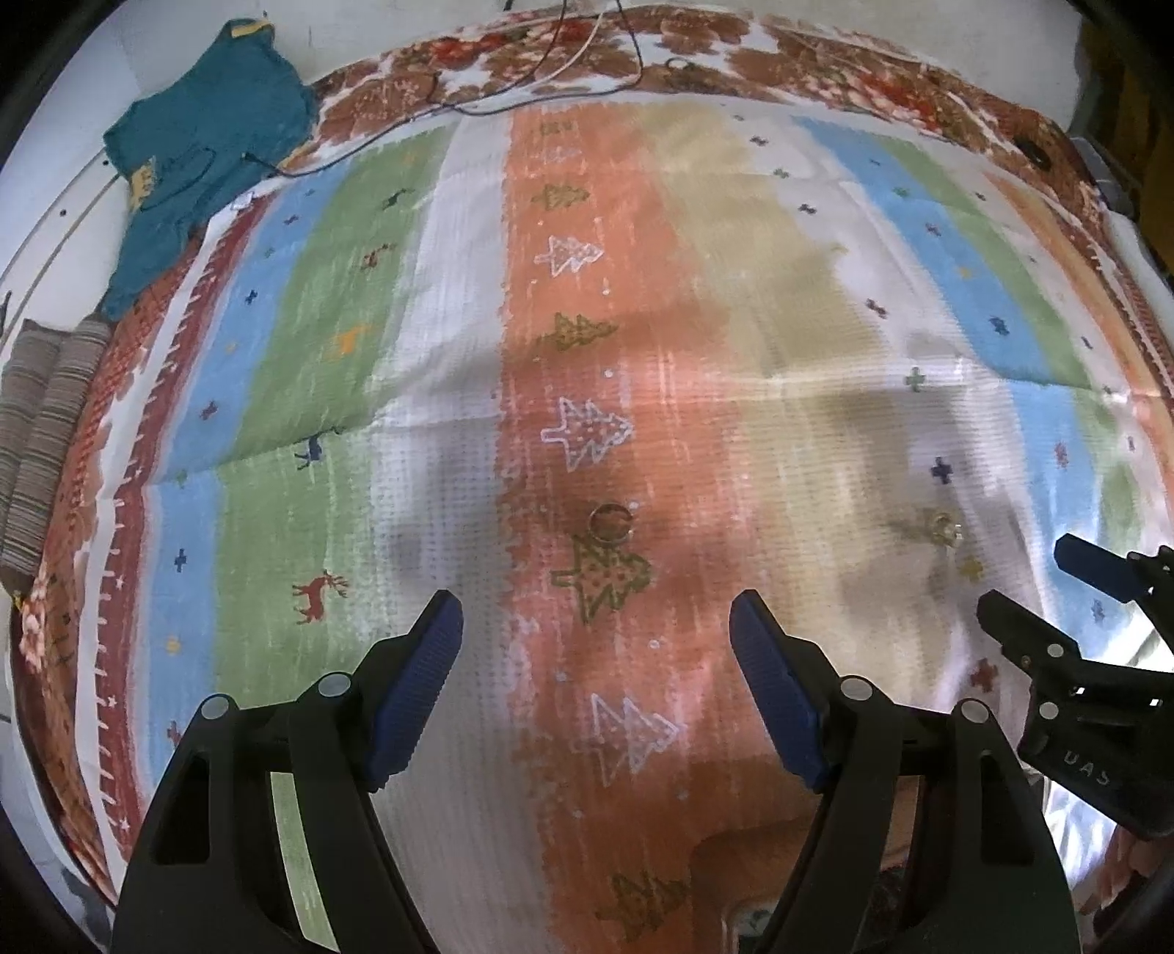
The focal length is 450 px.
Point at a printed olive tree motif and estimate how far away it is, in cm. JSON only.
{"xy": [604, 577], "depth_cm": 18.4}
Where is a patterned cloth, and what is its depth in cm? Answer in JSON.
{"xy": [308, 382], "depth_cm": 23.1}
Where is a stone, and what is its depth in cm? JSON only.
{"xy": [942, 528], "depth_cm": 18.2}
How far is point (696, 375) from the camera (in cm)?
21.6
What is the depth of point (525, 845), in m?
0.135
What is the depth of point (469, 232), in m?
0.272
